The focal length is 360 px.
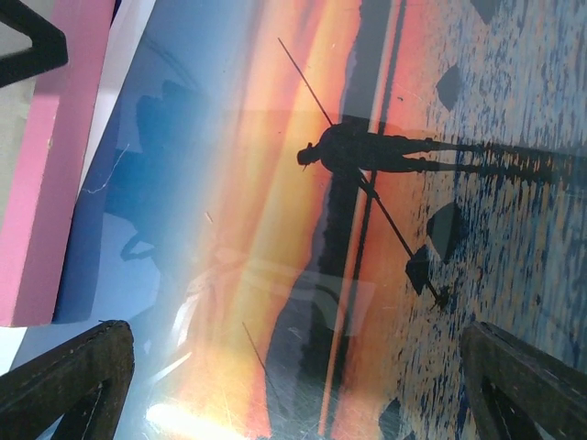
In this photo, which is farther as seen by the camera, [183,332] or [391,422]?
[183,332]

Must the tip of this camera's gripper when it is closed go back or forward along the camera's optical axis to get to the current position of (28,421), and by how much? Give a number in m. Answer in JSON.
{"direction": "back", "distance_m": 0.036}

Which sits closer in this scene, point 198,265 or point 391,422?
point 391,422

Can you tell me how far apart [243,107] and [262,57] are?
2.7cm

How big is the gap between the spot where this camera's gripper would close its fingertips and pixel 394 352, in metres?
0.05

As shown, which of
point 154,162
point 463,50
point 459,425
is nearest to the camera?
point 459,425

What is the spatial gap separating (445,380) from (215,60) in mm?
174

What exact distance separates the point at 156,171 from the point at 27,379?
0.13m

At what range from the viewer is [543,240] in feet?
0.40

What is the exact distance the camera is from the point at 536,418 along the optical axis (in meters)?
0.07

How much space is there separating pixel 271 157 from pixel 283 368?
3.51 inches

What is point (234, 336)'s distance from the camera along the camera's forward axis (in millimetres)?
149

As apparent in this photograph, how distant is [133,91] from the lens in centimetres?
19.2

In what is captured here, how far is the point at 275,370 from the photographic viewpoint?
142mm

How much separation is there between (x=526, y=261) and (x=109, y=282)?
177 millimetres

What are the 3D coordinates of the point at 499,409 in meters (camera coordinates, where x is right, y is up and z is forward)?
(0.047, -0.043, 0.080)

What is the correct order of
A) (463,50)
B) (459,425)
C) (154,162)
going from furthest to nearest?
(154,162), (463,50), (459,425)

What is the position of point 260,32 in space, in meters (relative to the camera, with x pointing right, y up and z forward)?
(-0.016, 0.092, 0.177)

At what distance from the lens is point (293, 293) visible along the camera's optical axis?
0.15 metres

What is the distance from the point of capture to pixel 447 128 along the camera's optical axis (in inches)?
5.55

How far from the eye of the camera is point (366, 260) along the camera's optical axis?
0.14 metres

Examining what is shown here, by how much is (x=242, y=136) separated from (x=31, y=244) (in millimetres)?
111

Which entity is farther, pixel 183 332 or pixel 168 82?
pixel 168 82

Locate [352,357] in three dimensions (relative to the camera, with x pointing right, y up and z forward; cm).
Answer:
(2.2, -5.2, 13.4)

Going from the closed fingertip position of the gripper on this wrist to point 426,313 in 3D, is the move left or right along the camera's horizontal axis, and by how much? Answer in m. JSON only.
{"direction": "right", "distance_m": 0.048}

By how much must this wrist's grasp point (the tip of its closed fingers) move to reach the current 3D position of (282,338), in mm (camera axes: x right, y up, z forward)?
(-5, -15, 48)

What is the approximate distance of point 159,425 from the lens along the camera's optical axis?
15.0cm
